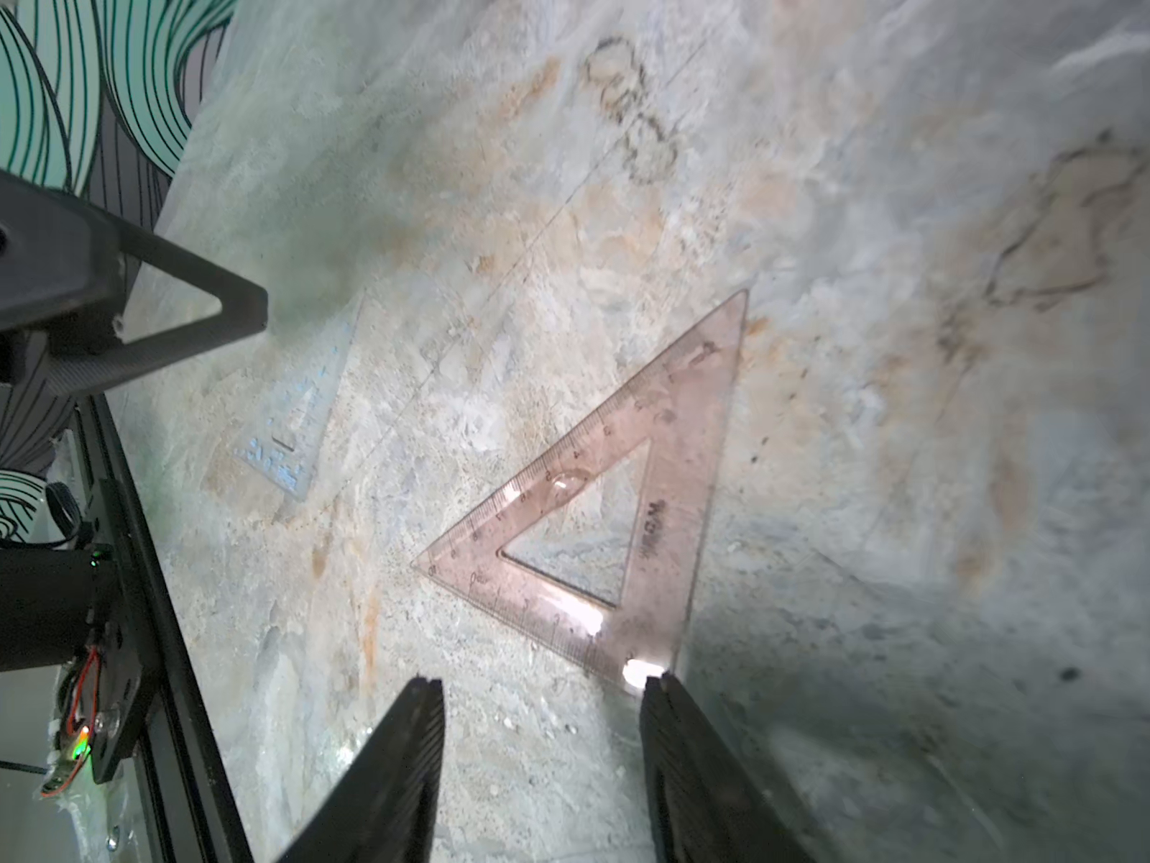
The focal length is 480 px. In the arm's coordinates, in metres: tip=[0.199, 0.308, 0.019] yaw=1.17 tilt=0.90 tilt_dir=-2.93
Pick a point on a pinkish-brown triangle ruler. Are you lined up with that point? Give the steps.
Pinkish-brown triangle ruler: at (666, 408)
Where the gripper would land if it went straight down: (583, 682)
Error right in the picture ≈ 0.022 m
Error up in the picture ≈ 0.057 m
Picture right, in the arm's axes = (cos(yaw), sin(yaw)) = (cos(1.17), sin(1.17)) = (0.390, 0.921)
Picture up, in the arm's axes = (-sin(yaw), cos(yaw)) = (-0.921, 0.390)
Move = error right × picture right + error up × picture up = 0.022 × (0.390, 0.921) + 0.057 × (-0.921, 0.390) = (-0.044, 0.042) m
Goal = tip + move = (0.199, 0.308) + (-0.044, 0.042) = (0.155, 0.350) m
Distance to move = √((-0.044)² + 0.042²) = 0.061 m
Lined up (within 0.02 m)? 0.061 ≥ 0.02, so no
